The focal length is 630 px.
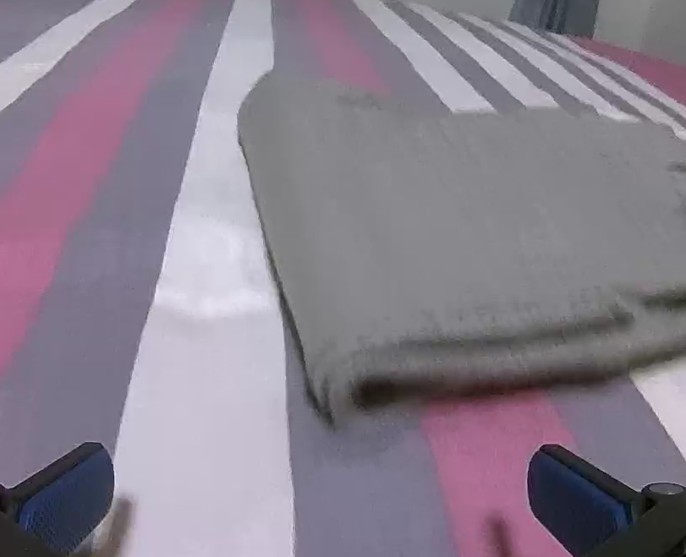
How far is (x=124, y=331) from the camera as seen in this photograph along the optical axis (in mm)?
210

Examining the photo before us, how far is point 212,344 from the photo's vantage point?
0.213m

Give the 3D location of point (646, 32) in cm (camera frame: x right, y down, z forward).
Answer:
(105.6, -86.2, 189.6)

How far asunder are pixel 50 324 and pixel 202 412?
6.8cm

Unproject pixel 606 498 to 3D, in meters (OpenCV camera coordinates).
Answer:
(0.048, 0.039, 0.103)

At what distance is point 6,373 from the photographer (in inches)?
7.23

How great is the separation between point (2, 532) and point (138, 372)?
0.122m

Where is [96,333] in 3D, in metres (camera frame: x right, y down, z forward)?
(-0.085, 0.019, 0.207)

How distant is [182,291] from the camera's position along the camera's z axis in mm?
234

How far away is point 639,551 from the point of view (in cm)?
7.5

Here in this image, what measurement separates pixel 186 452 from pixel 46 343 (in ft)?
0.223

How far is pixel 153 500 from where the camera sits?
0.510 feet

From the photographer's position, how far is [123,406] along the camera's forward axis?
182 mm

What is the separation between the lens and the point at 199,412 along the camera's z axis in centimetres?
18.6

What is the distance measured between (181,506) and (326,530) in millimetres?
39

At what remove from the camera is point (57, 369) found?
189mm
